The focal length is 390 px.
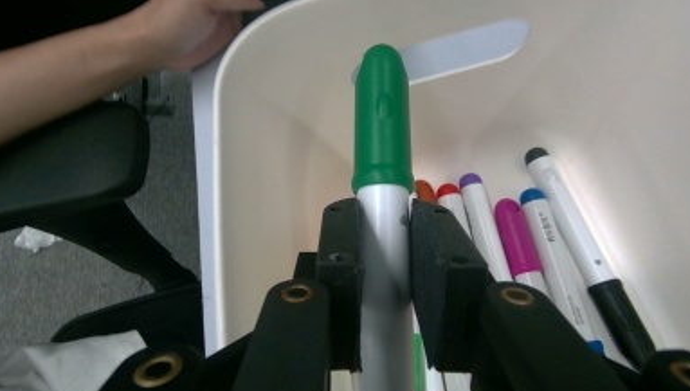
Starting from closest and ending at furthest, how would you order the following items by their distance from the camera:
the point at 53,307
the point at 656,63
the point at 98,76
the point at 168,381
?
the point at 168,381 → the point at 656,63 → the point at 98,76 → the point at 53,307

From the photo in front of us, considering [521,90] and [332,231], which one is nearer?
[332,231]

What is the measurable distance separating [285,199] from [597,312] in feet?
0.583

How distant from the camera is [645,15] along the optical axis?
159 millimetres

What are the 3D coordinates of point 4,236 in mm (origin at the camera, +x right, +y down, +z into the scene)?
(-1005, 122, 1148)

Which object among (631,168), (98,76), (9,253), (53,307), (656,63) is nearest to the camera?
(656,63)

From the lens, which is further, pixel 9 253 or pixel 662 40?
pixel 9 253

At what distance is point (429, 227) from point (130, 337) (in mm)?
369

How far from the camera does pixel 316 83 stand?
181 millimetres

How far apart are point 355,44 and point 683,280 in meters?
0.191

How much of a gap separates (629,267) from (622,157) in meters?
0.061

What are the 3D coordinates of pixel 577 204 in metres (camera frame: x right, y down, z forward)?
(0.138, 0.005, 0.232)

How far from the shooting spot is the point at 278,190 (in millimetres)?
169

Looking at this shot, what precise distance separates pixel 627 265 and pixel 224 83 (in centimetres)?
22.6

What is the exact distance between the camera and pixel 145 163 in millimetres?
298

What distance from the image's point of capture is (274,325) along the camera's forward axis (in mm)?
62

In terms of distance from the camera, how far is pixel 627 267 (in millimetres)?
213

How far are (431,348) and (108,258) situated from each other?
1.545 feet

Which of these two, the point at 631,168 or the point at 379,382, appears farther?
the point at 631,168

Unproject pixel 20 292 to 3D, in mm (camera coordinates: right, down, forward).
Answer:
(-891, 267, 1065)

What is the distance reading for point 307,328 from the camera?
0.061 metres

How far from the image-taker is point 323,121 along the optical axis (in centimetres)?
20.6

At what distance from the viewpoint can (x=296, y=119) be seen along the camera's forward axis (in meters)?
0.192
